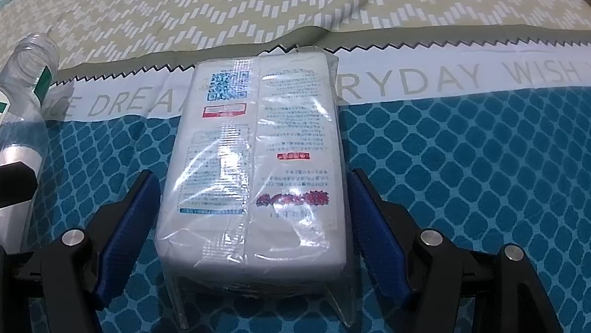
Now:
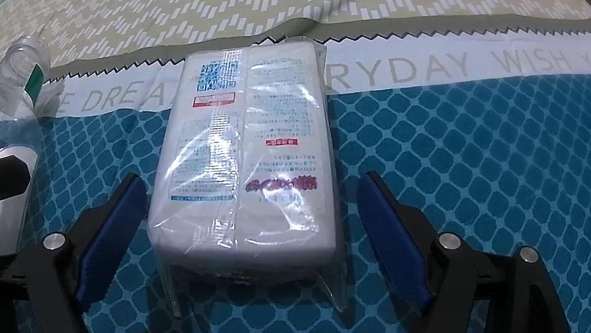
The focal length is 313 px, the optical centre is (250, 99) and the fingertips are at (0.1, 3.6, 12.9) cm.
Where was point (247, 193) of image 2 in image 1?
[258, 208]
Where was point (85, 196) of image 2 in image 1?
[91, 202]
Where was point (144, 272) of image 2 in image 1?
[150, 281]
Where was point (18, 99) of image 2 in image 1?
[26, 100]
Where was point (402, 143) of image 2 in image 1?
[412, 156]
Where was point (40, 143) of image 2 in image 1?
[46, 146]
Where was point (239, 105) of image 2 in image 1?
[250, 116]
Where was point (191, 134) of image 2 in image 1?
[200, 144]
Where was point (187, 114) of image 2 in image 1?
[197, 124]
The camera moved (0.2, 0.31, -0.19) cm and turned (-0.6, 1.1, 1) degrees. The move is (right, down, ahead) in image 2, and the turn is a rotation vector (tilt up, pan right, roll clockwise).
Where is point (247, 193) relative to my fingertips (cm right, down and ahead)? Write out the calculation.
Same point in image 1: (258, 208)
Lens distortion: too large to triangulate
Depth by eye: about 9.3 cm
Right of the camera = (x - centre x) * depth / focal length = (247 - 250) * 9.3 / 313 = -0.1 cm
Down from the camera = (y - centre y) * depth / focal length = (193 - 99) * 9.3 / 313 = 2.8 cm
Offset = (right, down, depth) - fingertips = (-0.1, 2.8, 9.3) - (0.1, 3.6, 12.9) = (-0.2, -0.8, -3.6) cm
Is that point where the fingertips would close? maybe
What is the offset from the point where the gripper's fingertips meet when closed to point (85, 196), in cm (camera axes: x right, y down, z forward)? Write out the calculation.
Same point in image 1: (91, 202)
Lens distortion: too large to triangulate
Depth by eye: about 14.5 cm
Right of the camera: about -8.8 cm
Down from the camera: about 5.2 cm
Offset = (right, down, depth) - fingertips = (-8.8, 5.2, 14.5) - (0.1, 3.6, 12.9) = (-8.9, 1.6, 1.6) cm
Is that point where the fingertips would close? no
